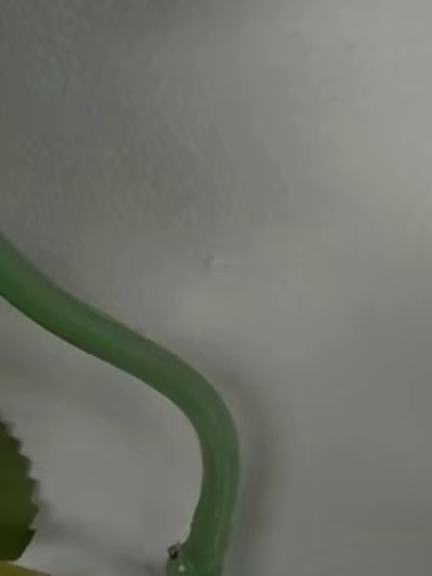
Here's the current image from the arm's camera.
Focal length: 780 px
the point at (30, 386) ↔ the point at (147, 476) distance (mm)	19
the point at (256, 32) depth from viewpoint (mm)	91
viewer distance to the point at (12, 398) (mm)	102
